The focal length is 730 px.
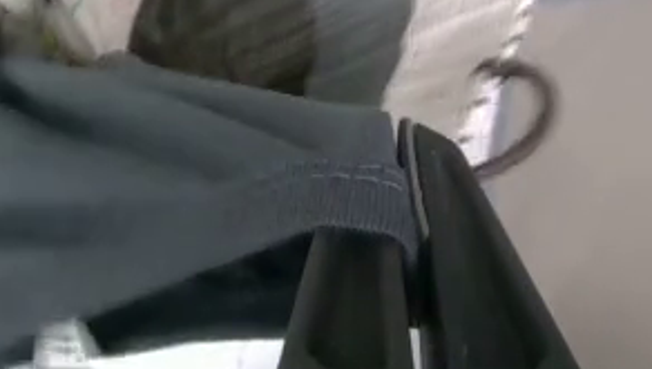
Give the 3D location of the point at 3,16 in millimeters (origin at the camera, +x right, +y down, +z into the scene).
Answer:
(-168, -87, 374)

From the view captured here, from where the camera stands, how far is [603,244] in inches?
41.22

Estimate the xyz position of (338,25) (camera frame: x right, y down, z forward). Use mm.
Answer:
(13, -176, 799)

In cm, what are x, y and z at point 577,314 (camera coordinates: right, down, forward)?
(36.0, 18.6, 103.8)

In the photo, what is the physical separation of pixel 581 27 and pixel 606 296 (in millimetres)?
464

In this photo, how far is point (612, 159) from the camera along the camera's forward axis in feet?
3.559

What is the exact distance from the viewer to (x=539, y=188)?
1.154m

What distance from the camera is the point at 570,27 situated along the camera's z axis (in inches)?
48.16

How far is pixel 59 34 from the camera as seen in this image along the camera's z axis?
1.364ft

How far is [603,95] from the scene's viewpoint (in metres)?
1.133

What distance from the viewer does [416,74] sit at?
0.641m

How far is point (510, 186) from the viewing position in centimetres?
119.3

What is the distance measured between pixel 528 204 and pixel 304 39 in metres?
0.516

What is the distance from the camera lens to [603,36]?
1.171m

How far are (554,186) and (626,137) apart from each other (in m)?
0.130
